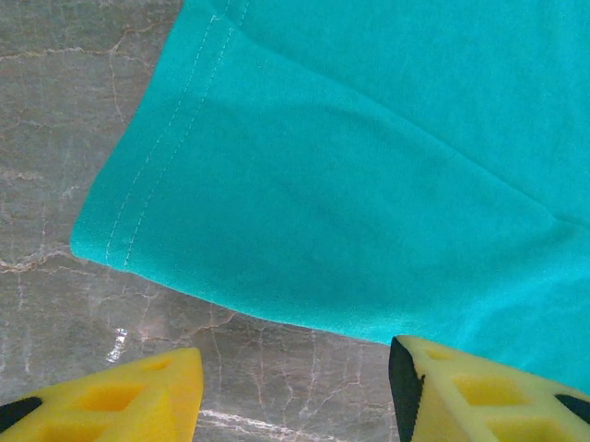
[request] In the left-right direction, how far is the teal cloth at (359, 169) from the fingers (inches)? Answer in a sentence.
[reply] The side offset from the fingertips to the teal cloth at (359, 169) works out to 1.0in to the right.
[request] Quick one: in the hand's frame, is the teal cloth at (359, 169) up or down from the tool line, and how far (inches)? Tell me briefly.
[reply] Move the gripper 1.2in up.
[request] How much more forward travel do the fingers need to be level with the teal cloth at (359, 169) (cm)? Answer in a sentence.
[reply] The remaining forward travel before the fingers are even with the teal cloth at (359, 169) is 6.5cm.
